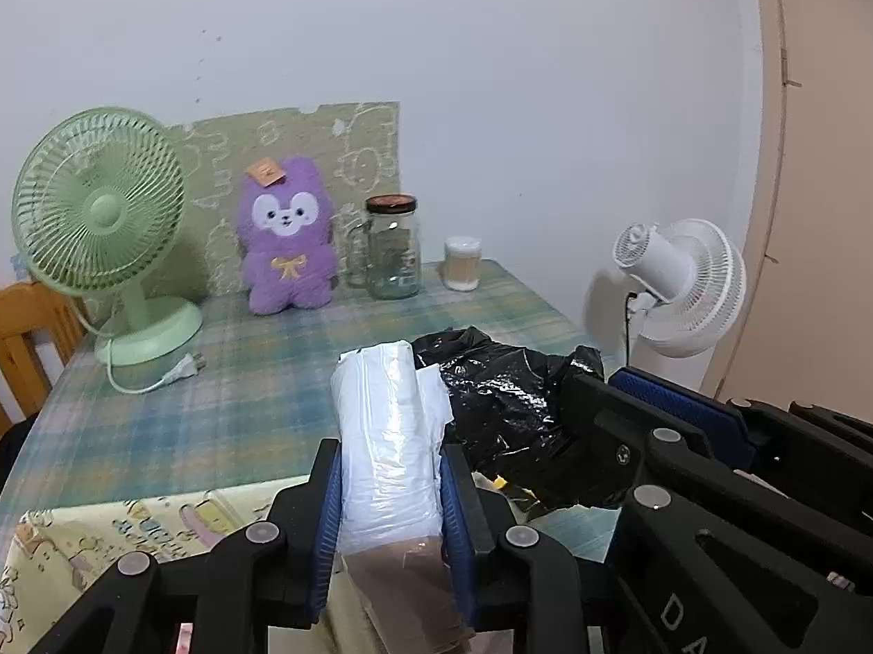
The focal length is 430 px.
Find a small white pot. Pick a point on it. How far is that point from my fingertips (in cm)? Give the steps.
Where the fingertips would meet: at (385, 454), depth ~ 13.1 cm
Small white pot: at (463, 263), depth ~ 61.7 cm
Forward = object depth - fingertip depth = 61.7 - 13.1 = 48.6 cm
Right of the fingertips ~ 11.5 cm
Down from the fingertips ~ -15.2 cm
Distance = sqrt(forward**2 + right**2 + down**2) = sqrt(48.6**2 + 11.5**2 + (-15.2)**2) = 52.2 cm
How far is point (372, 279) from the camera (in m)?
0.611
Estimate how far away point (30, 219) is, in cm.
32.0
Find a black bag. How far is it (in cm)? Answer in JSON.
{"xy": [504, 406], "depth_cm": 12.9}
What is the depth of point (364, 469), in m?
0.108
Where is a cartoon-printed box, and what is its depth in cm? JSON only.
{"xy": [105, 538], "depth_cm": 19.0}
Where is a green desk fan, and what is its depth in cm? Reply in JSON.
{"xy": [105, 218], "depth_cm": 36.4}
